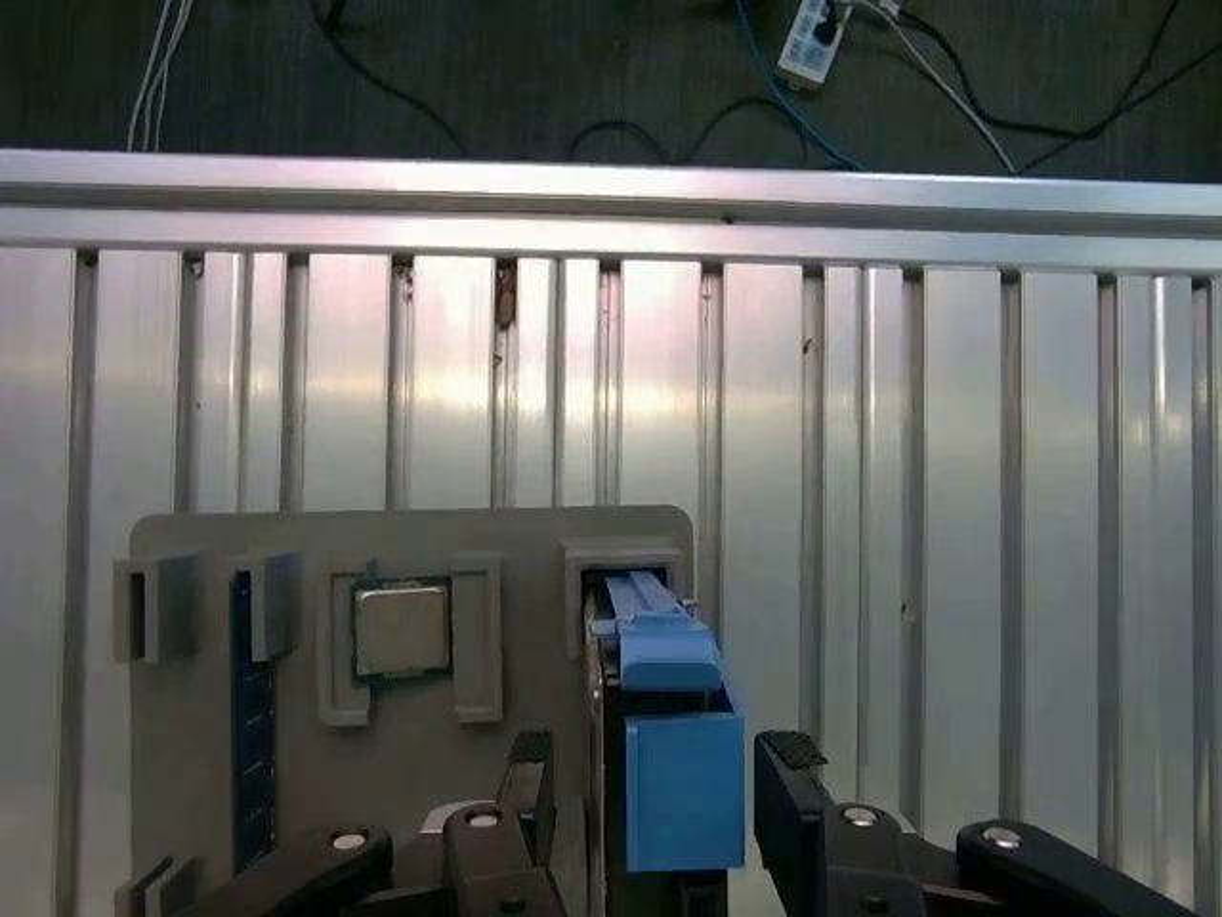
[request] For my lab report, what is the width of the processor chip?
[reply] About 3.2 cm.
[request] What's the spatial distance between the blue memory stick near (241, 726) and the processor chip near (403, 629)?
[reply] About 6.1 cm.
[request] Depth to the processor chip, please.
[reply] About 26.9 cm.
